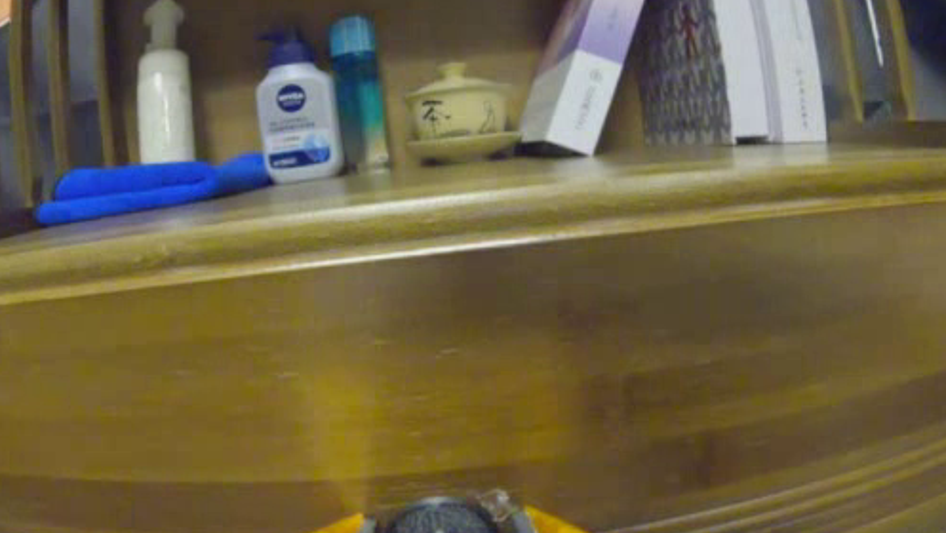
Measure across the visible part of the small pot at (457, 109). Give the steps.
True size ≈ 6.6 cm
Edges: (410, 104), (505, 94)
Size in the image = √((505 − 410)² + (104 − 94)²) = 96 px
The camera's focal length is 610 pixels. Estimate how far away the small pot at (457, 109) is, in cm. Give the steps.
Distance = focal length × true size / size in the image = 610 × 6.6 / 96 = 41.9 cm
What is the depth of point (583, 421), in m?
0.149
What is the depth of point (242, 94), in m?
0.468
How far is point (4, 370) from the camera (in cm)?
14.2
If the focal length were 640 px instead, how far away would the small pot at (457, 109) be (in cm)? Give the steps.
Distance = focal length × true size / size in the image = 640 × 6.6 / 96 = 44.0 cm
